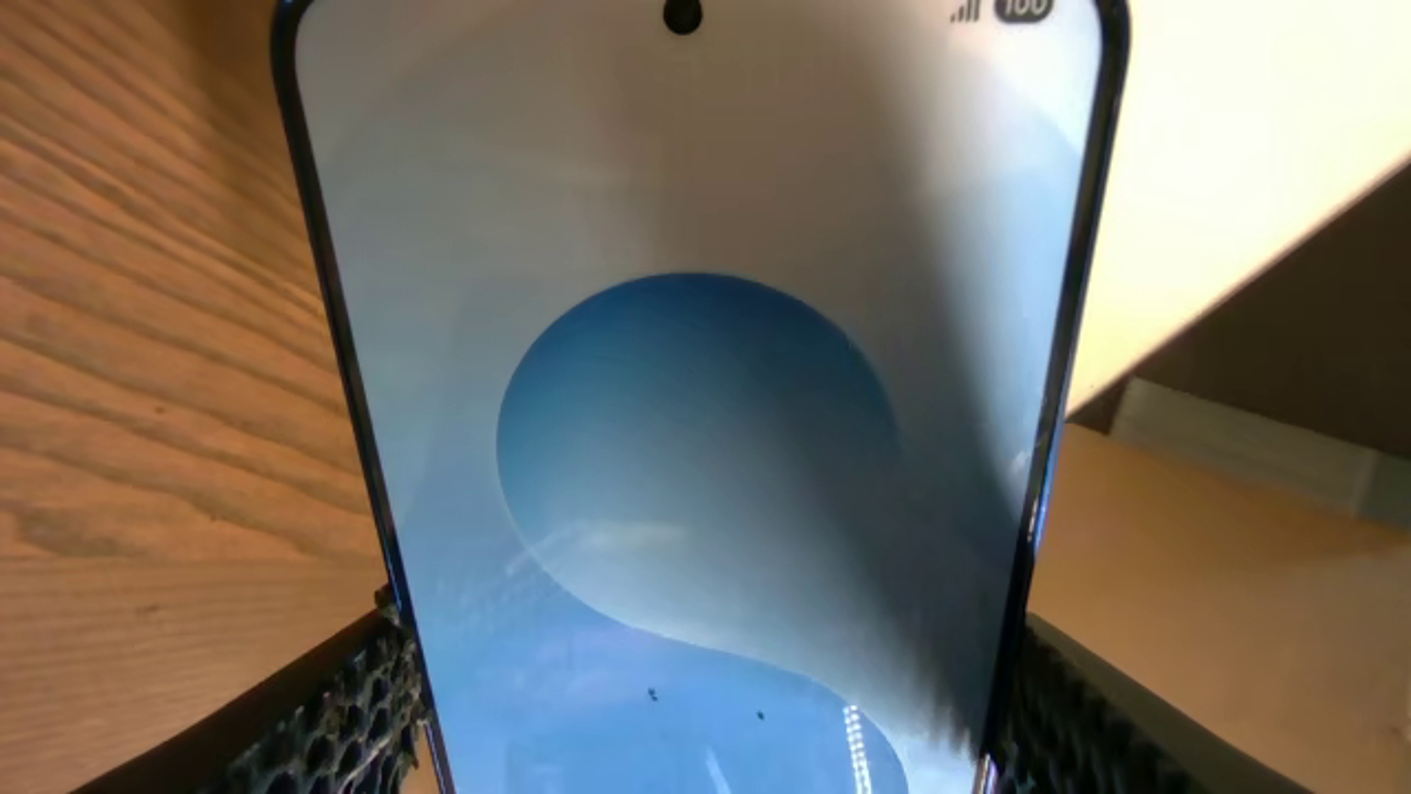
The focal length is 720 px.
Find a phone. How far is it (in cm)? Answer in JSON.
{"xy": [702, 223], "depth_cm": 7.0}
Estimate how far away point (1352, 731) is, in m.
0.74
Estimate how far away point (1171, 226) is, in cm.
46.2
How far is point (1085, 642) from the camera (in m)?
0.83
